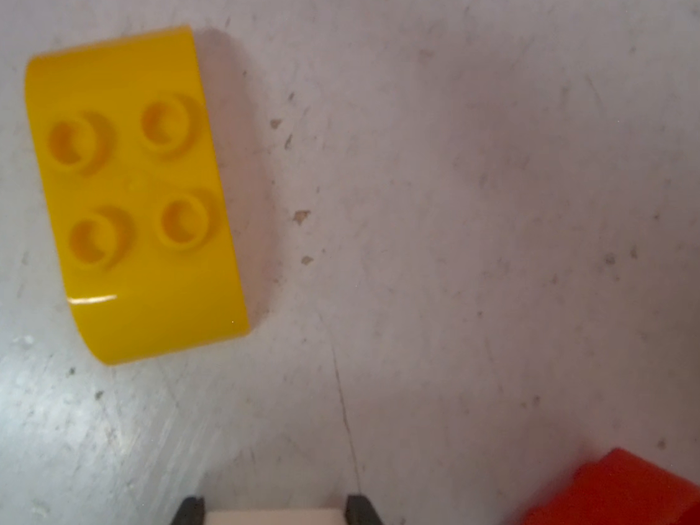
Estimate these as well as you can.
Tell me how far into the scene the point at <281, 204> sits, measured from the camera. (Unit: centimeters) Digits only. 9.7
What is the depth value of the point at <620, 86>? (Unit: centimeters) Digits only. 11.6
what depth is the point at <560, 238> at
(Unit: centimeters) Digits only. 11.3
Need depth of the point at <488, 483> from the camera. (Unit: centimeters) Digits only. 11.0
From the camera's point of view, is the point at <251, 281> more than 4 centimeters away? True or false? True
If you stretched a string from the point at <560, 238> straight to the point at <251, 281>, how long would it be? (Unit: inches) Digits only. 3.0
